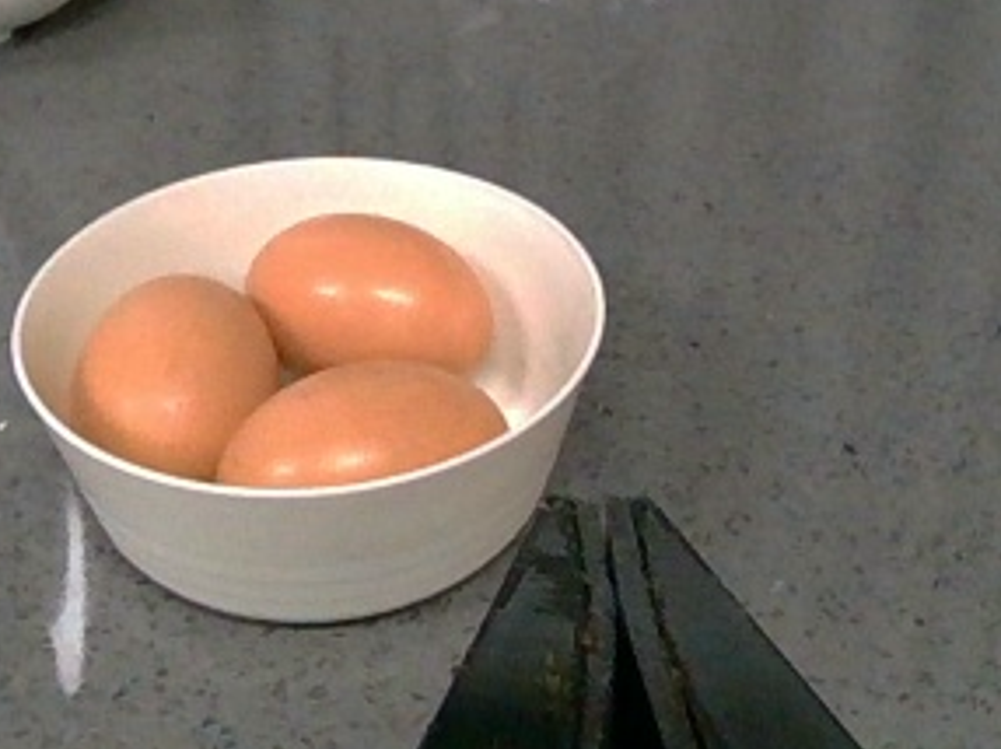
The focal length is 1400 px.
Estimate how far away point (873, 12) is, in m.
0.541
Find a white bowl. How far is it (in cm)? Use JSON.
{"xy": [320, 554], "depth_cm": 24.4}
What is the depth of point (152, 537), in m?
0.253
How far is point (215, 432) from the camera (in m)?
0.268
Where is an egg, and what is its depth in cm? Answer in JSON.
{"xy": [372, 418], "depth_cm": 25.4}
